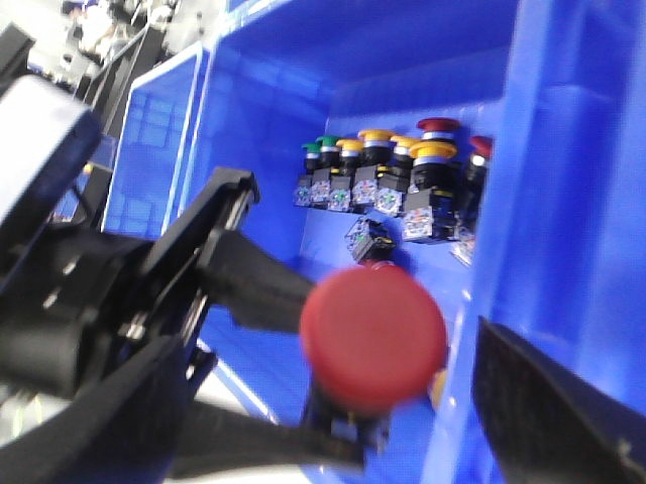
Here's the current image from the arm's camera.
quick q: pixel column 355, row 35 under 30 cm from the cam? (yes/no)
no
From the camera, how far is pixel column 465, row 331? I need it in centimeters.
19.9 cm
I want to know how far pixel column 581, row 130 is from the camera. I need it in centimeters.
18.9 cm
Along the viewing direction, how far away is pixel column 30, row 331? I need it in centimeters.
15.5 cm
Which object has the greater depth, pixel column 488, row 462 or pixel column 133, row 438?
pixel column 488, row 462
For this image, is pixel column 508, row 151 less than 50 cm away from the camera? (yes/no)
yes
